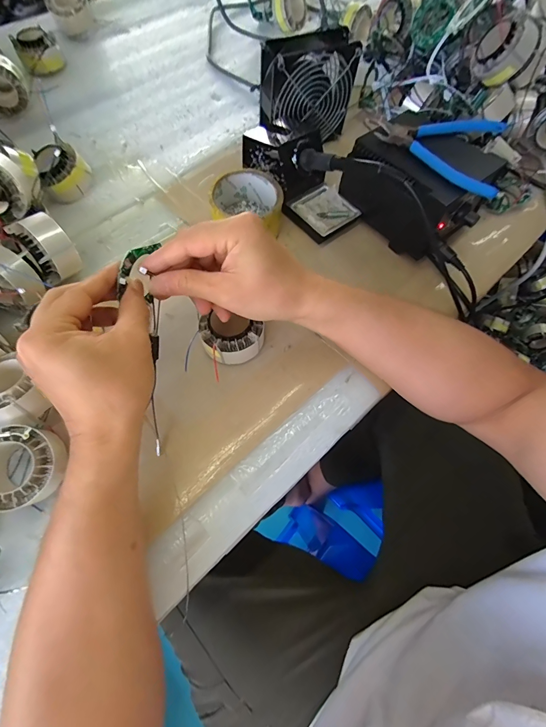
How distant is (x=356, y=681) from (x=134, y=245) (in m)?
0.544

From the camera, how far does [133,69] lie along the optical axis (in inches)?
22.84

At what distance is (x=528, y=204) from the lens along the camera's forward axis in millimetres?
461

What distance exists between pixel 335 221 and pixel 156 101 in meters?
0.384

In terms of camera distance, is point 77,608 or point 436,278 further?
point 436,278

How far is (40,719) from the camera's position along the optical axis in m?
0.191

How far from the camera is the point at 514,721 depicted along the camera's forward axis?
212mm

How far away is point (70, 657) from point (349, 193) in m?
0.506

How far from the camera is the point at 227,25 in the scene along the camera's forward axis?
0.606 meters

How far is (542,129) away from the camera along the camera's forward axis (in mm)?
496

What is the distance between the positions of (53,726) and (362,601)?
0.353m

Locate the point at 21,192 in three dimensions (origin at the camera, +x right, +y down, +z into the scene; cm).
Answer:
(-26.8, -18.2, 36.1)

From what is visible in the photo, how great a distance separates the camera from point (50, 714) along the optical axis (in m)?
0.192

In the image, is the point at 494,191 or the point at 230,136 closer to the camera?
the point at 494,191

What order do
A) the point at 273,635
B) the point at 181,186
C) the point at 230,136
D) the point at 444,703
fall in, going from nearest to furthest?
the point at 444,703 → the point at 273,635 → the point at 181,186 → the point at 230,136

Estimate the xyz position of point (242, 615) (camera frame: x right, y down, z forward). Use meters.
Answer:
(-0.037, 0.306, 0.410)

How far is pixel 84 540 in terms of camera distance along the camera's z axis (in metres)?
0.214

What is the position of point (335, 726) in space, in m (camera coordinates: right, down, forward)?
(0.059, 0.343, 0.319)

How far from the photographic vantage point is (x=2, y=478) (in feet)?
0.978

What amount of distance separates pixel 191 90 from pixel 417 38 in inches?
14.33

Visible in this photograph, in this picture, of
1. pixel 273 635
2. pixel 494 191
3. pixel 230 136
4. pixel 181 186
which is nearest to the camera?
pixel 494 191

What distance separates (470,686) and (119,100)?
2.786 feet

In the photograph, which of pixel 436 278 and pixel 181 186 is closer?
pixel 436 278
